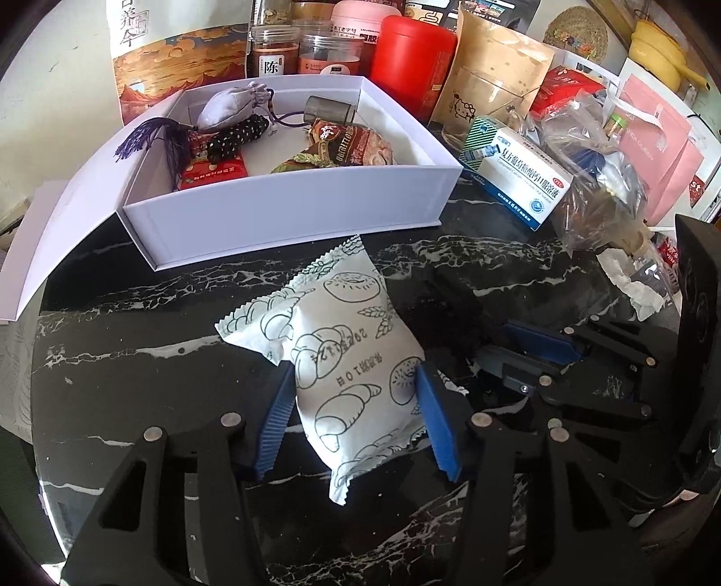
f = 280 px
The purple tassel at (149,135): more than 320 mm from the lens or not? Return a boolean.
false
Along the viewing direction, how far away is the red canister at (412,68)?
about 25.9 cm
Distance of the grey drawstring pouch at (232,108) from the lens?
about 17.8 cm
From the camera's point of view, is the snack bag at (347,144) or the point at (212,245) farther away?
the snack bag at (347,144)
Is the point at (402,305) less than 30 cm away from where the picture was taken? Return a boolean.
true
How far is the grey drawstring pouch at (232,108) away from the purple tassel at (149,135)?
about 7.4 cm
